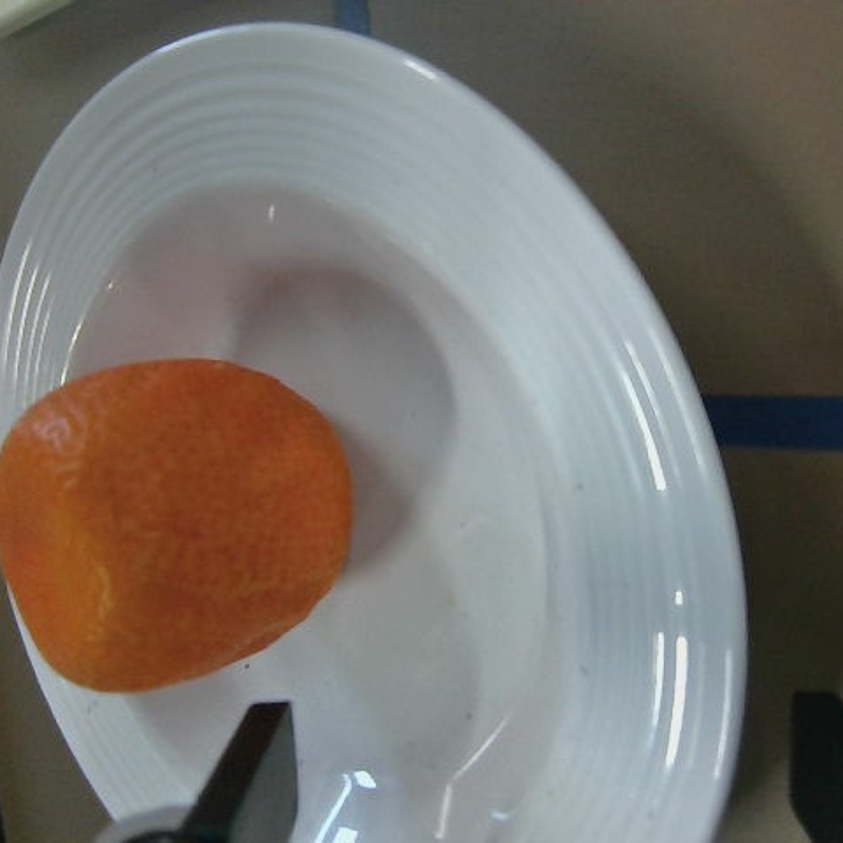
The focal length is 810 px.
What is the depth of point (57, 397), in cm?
16.7
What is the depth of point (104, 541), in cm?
15.1
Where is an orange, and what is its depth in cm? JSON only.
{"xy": [171, 508], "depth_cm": 15.5}
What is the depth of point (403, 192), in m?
0.153
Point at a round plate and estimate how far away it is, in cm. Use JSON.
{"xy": [285, 201], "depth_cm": 17.5}
